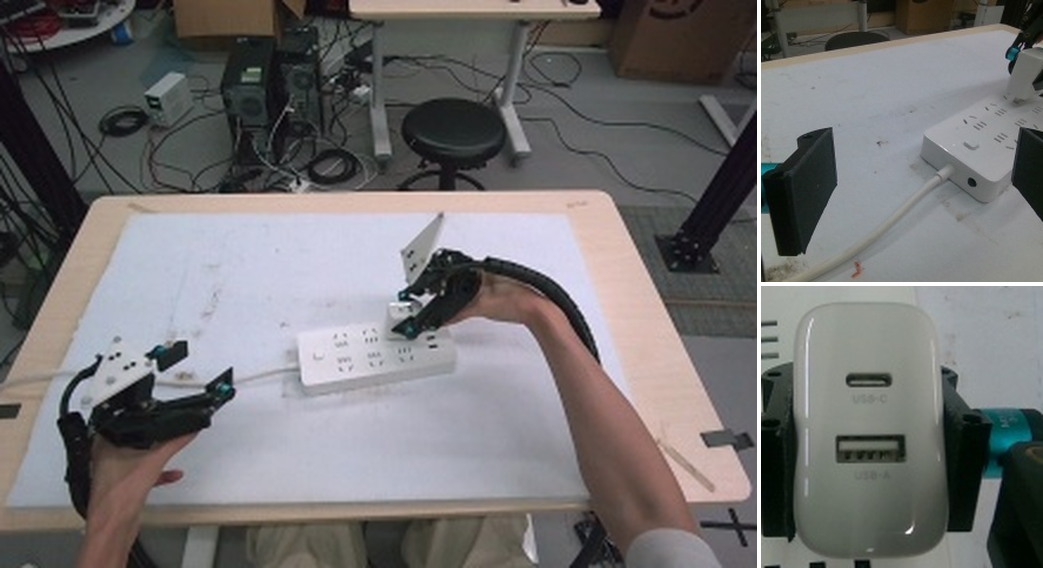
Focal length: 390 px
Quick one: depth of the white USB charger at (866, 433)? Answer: Along the camera's viewing axis, the white USB charger at (866, 433) is 8.8 centimeters out.
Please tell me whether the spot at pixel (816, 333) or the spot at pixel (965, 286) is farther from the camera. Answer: Of the spot at pixel (816, 333) and the spot at pixel (965, 286), the one sitting further away is the spot at pixel (965, 286).
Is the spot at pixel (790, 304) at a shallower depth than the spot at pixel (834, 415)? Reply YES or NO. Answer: NO
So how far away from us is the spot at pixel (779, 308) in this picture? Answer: Relative to the camera, the spot at pixel (779, 308) sits at a depth of 13.7 centimeters.
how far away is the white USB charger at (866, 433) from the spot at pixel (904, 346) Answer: The distance separating the spot at pixel (904, 346) and the white USB charger at (866, 433) is roughly 2.3 centimeters.
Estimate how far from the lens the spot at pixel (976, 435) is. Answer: The scene depth at the spot at pixel (976, 435) is 8.6 centimeters.
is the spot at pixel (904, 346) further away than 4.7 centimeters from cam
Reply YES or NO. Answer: YES
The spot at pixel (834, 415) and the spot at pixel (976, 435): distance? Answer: The real-world distance between the spot at pixel (834, 415) and the spot at pixel (976, 435) is approximately 3.1 centimeters.
